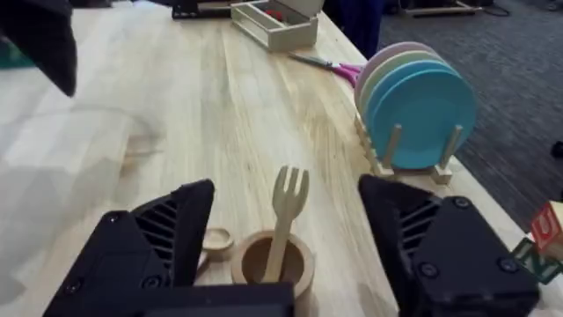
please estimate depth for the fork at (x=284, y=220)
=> Looks like 229 mm.
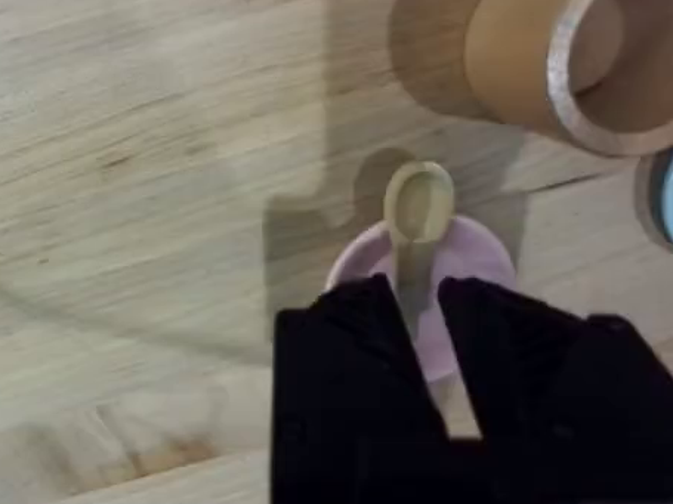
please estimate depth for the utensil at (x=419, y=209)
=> Looks like 202 mm.
